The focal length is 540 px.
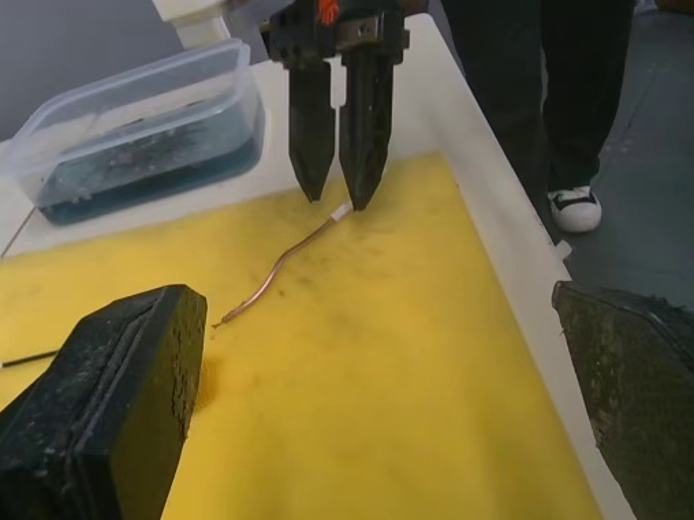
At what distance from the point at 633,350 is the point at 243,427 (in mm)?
170

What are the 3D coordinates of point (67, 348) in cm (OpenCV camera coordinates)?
(-3.6, 1.1, 6.8)

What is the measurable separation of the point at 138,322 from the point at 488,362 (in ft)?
0.538

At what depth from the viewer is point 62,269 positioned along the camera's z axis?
34.7cm

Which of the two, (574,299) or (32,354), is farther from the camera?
(32,354)

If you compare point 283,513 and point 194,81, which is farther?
point 194,81

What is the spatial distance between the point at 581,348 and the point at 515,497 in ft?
0.329

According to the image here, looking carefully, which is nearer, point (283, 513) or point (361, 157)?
point (283, 513)

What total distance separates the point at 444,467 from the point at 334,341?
0.075 metres

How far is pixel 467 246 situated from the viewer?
264mm

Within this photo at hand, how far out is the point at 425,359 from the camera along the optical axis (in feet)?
0.721

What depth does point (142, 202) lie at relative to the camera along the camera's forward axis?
0.420m

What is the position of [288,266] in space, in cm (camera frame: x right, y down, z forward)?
(-3.1, 0.4, 28.6)

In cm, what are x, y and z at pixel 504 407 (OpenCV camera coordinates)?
(5.7, 5.3, 19.6)

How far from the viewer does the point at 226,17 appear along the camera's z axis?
207 mm

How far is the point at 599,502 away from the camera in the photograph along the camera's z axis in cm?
16.7

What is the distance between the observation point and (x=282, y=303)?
0.266 m

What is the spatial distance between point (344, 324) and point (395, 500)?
8.5 cm

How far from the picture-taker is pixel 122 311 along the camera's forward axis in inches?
3.02

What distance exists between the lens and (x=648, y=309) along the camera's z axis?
77 mm

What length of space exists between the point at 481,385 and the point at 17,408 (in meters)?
0.173

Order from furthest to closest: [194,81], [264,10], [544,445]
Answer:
1. [194,81]
2. [264,10]
3. [544,445]

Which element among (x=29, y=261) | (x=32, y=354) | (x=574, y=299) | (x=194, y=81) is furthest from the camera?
(x=194, y=81)
